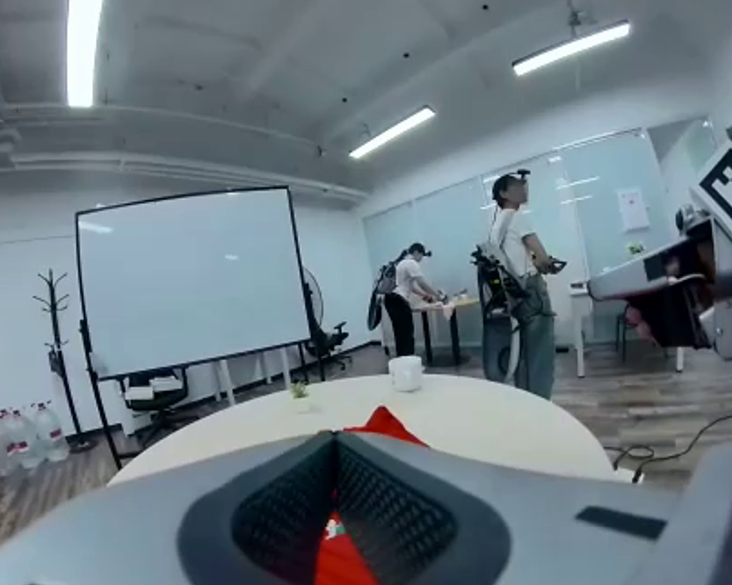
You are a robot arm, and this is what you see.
Prompt: Measure the straight-line distance from the surface at (235, 422) to the surface at (140, 128). (in metres) Answer in JSON.
Response: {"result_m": 3.68}

Prompt: Measure the straight-line distance from the surface at (431, 215) to the surface at (524, 369). (in metres) Answer in JSON.
Response: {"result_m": 3.08}

Prompt: Measure the straight-line distance from the surface at (302, 108) to the surface at (447, 197). (in metres) Answer in JSON.
Response: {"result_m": 2.47}

Prompt: Is the separation between the surface at (211, 157) and the camera under 5 meters? Answer in JSON.
Response: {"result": true}

Prompt: Need the closer of the surface at (140, 128) and the surface at (235, 422) to the camera. Answer in JSON.
Response: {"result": "surface at (235, 422)"}

